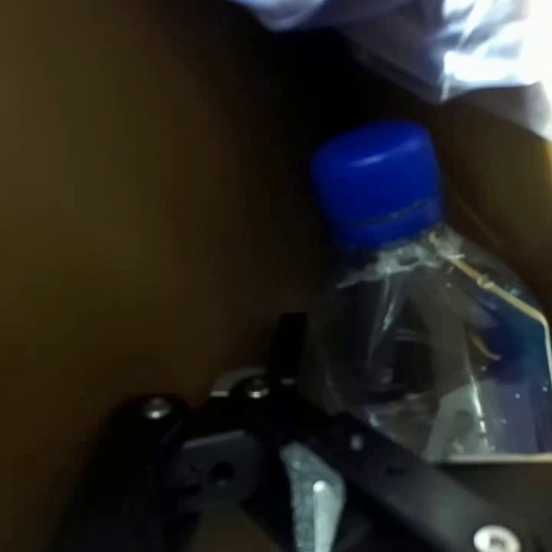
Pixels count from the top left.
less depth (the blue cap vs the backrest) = the backrest
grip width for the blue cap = 31 mm
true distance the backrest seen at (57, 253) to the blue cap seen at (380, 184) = 71 mm
